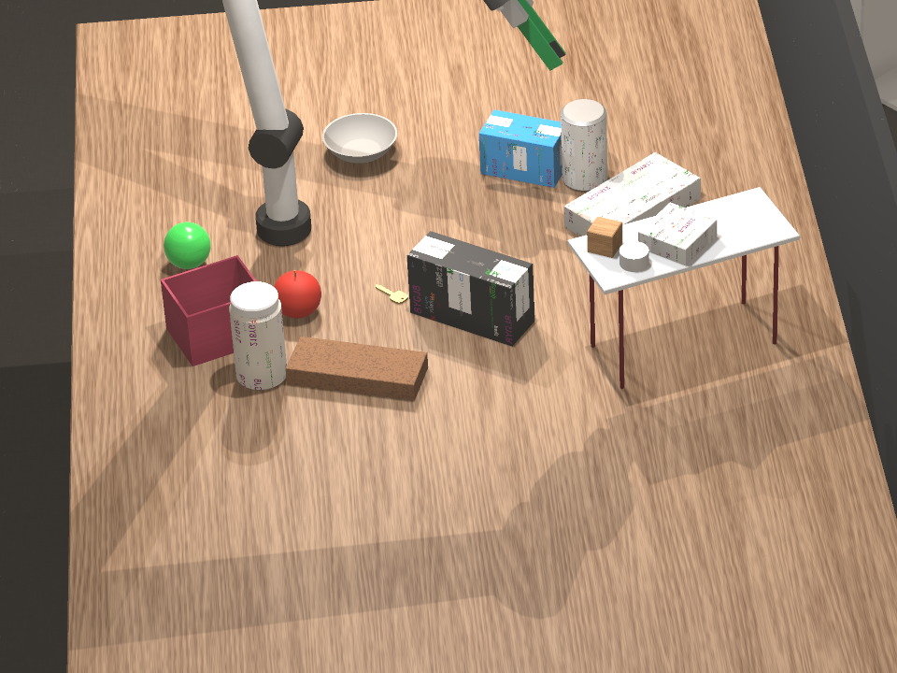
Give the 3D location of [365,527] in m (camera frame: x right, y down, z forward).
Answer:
(-0.107, 0.247, 4.473)

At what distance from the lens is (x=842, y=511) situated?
445.7cm

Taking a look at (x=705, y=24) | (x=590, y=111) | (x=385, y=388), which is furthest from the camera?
(x=705, y=24)

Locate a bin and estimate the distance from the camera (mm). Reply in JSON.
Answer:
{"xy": [203, 307], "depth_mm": 4821}

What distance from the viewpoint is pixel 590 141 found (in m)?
4.968

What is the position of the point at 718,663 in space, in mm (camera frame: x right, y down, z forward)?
(330, 400, 4249)

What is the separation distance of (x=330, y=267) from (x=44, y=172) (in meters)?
1.390

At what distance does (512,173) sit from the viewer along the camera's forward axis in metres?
5.047

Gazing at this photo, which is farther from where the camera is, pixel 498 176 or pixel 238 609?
pixel 498 176

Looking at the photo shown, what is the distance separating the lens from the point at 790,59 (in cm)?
507.5

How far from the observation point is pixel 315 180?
5075 millimetres

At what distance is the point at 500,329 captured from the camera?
474.4cm

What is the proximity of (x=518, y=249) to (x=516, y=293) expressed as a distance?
8.80 inches

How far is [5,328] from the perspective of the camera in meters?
5.822

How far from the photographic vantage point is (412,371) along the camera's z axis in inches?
184.01

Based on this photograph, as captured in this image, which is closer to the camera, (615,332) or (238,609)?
(238,609)

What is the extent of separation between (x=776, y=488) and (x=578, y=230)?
0.609m

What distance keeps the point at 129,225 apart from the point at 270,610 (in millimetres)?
857
